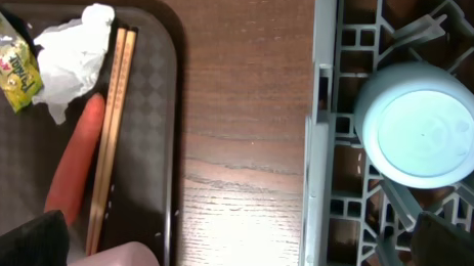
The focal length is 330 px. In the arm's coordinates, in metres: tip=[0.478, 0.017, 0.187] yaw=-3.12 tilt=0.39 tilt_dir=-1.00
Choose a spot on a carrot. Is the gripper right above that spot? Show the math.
Carrot: at (69, 181)
Where the gripper would land: (294, 137)
Error right in the picture ≈ -0.207 m
Error up in the picture ≈ -0.045 m
Picture right, in the arm's axes = (cos(yaw), sin(yaw)) = (cos(-3.12), sin(-3.12)) = (-1.000, -0.022)
Picture up, in the arm's axes = (-sin(yaw), cos(yaw)) = (0.022, -1.000)
Move = error right · picture right + error up · picture up = -0.207 · (-1.000, -0.022) + (-0.045) · (0.022, -1.000) = (0.206, 0.050) m
New position = tip + move = (0.478, 0.017) + (0.206, 0.050) = (0.684, 0.067) m
Length of the move = √(0.206² + 0.050²) = 0.212 m
Lined up (within 0.02 m)? 0.212 ≥ 0.02, so no
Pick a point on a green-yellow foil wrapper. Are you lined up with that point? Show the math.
Green-yellow foil wrapper: at (5, 57)
Where the gripper would land: (294, 137)
Error right in the picture ≈ -0.283 m
Error up in the picture ≈ 0.072 m
Picture right, in the arm's axes = (cos(yaw), sin(yaw)) = (cos(-3.12), sin(-3.12)) = (-1.000, -0.022)
Picture up, in the arm's axes = (-sin(yaw), cos(yaw)) = (0.022, -1.000)
Move = error right · picture right + error up · picture up = -0.283 · (-1.000, -0.022) + 0.072 · (0.022, -1.000) = (0.285, -0.066) m
New position = tip + move = (0.478, 0.017) + (0.285, -0.066) = (0.763, -0.049) m
Length of the move = √(0.285² + (-0.066)²) = 0.293 m
Lined up (within 0.02 m)? 0.293 ≥ 0.02, so no
